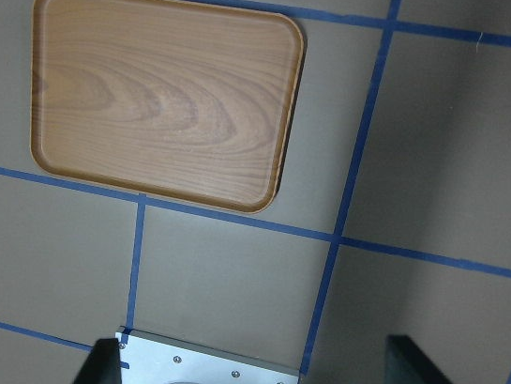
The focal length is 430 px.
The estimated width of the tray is 31 centimeters.
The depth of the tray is 50 centimeters.
